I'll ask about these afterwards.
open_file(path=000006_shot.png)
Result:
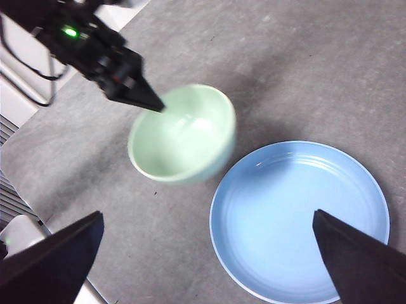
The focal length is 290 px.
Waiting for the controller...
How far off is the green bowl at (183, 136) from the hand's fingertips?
approx 29.7 centimetres

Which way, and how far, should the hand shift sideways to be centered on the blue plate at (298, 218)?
It's 10.9 centimetres right.

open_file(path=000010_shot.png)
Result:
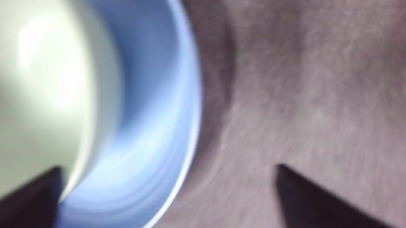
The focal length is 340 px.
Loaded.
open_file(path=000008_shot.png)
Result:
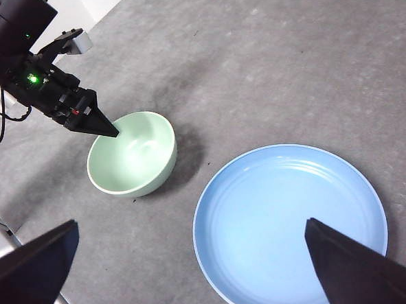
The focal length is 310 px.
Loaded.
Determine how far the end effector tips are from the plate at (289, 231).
Estimated at 25.5 centimetres.

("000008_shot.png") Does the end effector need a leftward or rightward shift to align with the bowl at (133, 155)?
Left, that's it.

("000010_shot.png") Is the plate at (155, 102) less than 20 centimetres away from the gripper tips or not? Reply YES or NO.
YES

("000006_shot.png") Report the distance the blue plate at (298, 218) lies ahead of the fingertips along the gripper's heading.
The blue plate at (298, 218) is 19.1 centimetres ahead.

